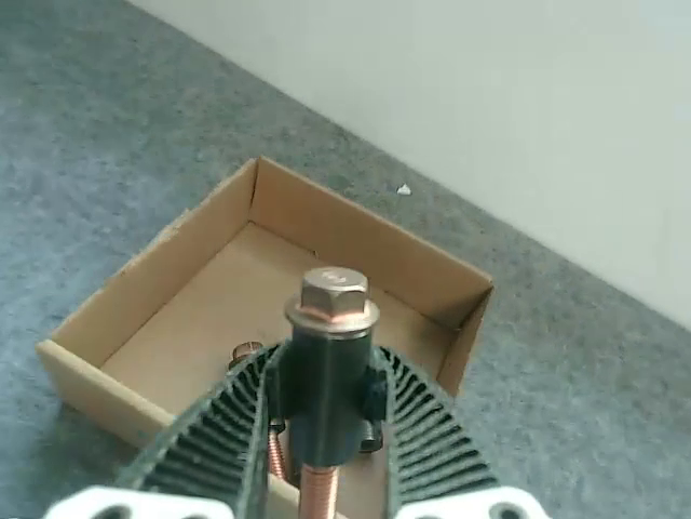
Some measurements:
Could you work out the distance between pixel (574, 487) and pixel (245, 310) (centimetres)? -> Estimated: 20 centimetres.
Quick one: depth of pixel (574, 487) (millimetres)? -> Maybe 253 millimetres.
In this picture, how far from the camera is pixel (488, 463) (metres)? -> It's roughly 0.08 metres from the lens.
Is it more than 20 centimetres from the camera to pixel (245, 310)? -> Yes
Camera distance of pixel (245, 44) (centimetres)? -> About 42 centimetres.
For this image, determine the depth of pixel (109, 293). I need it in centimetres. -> It's 21 centimetres away.
